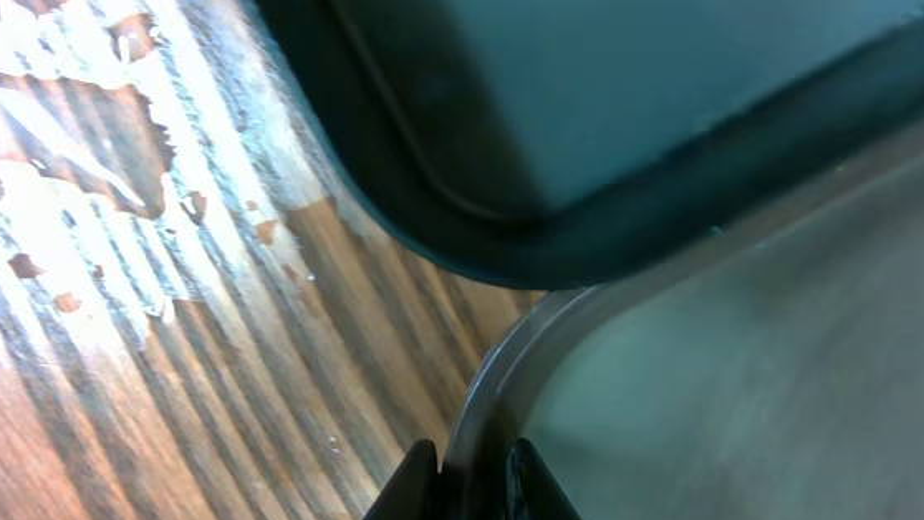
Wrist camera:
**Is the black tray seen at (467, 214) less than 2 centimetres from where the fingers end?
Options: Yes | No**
No

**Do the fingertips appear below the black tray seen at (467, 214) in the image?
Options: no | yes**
yes

